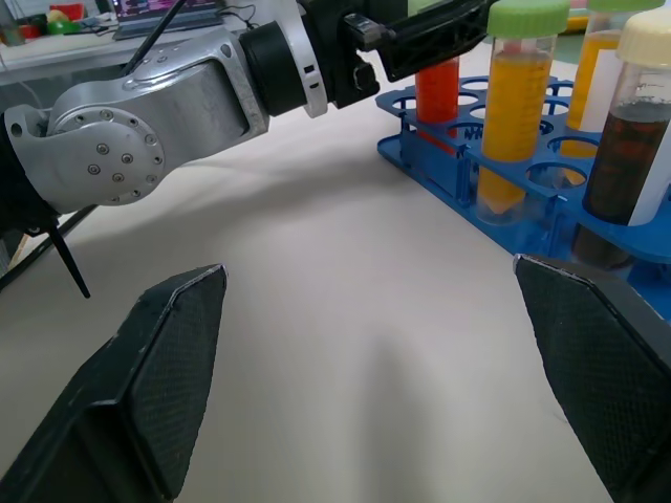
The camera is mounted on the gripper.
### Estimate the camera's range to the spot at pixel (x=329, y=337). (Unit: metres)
0.189

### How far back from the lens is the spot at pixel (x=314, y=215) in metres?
0.277

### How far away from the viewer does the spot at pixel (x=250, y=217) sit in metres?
0.283

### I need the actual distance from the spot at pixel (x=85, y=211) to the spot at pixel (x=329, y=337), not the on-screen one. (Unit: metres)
0.238

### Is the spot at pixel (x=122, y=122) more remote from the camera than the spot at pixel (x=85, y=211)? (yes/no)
no

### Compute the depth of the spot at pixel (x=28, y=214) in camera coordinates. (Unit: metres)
0.212

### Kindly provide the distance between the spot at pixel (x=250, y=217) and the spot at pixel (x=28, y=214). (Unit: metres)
0.124

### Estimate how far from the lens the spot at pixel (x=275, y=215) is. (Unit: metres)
0.282

